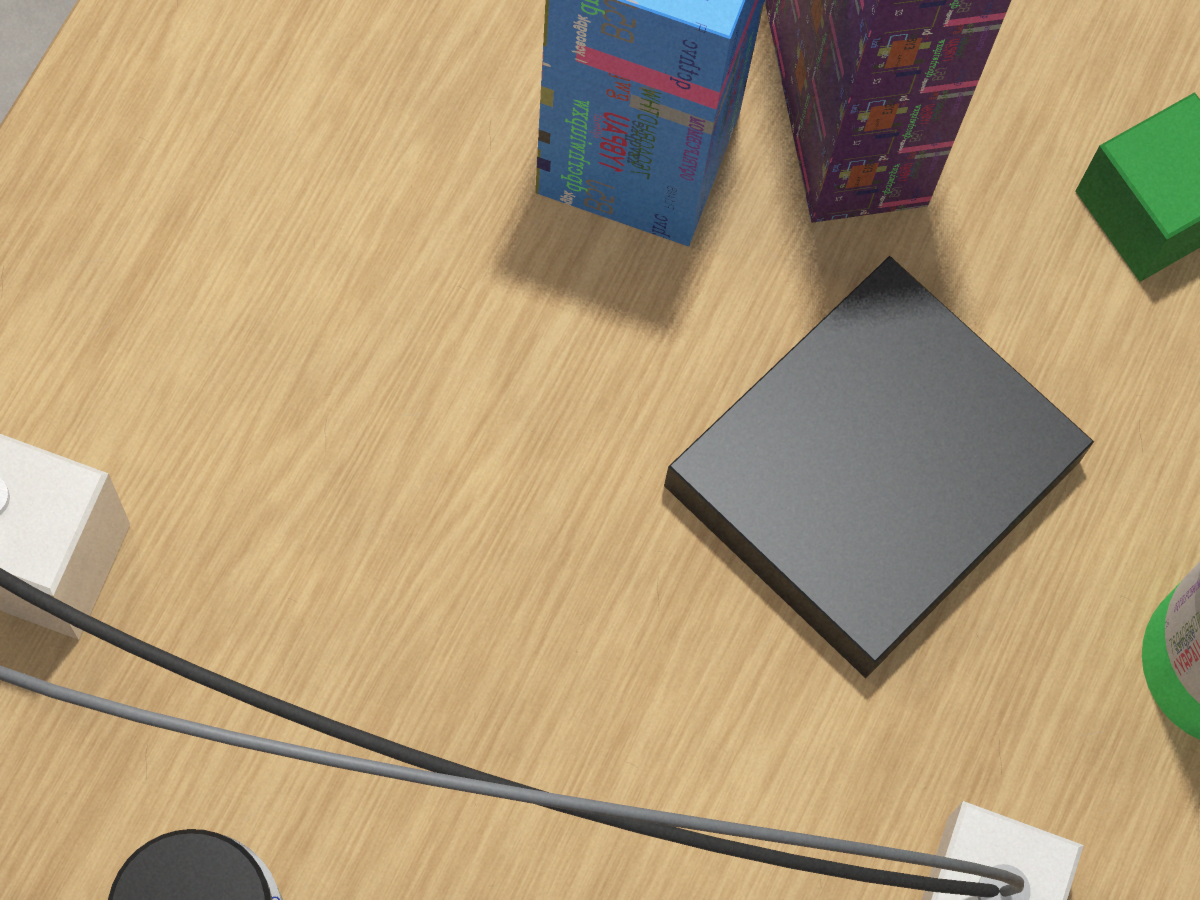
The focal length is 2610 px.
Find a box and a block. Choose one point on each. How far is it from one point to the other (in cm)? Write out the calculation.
Box: pixel (876, 465), depth ≈ 111.2 cm
Block: pixel (1149, 188), depth ≈ 113.4 cm
Offset across the image ≈ 17.1 cm
Depth offset = 113.4 - 111.2 = 2.2 cm
Straight-line distance = √(offset across the image² + depth offset²) = √(17.1² + 2.2²) = 17.2 cm
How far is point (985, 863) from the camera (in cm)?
104.9
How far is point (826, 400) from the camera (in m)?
1.120
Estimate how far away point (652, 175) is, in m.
1.115
